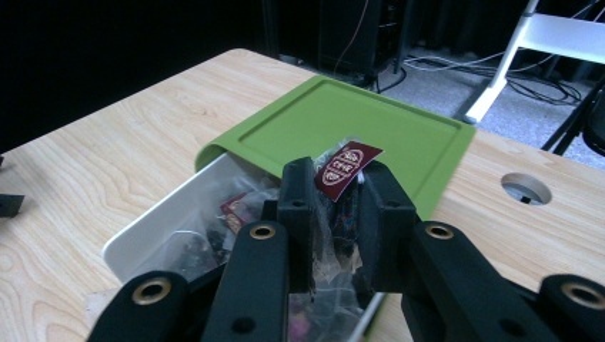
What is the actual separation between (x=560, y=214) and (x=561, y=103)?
165.0 centimetres

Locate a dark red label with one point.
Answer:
(346,166)

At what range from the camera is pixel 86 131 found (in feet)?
1.420

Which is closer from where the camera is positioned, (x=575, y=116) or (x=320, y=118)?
(x=320, y=118)

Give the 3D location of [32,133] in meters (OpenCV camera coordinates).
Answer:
(-0.625, -0.087, 0.713)

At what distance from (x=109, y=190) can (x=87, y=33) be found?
0.650 metres

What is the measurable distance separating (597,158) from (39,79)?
6.004ft

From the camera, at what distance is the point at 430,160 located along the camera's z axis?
0.641ft

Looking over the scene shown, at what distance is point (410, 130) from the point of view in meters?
0.220

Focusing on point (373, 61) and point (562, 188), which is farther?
point (373, 61)

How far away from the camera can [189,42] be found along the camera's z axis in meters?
1.101

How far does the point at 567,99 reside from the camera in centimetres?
156.6

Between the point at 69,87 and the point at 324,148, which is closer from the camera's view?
the point at 324,148

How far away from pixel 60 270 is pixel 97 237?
39 mm

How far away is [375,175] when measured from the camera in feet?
0.301

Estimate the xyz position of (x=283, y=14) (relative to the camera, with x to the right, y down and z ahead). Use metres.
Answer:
(-0.090, -0.743, 1.473)

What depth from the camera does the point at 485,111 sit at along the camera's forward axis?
1477mm

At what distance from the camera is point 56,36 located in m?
0.715
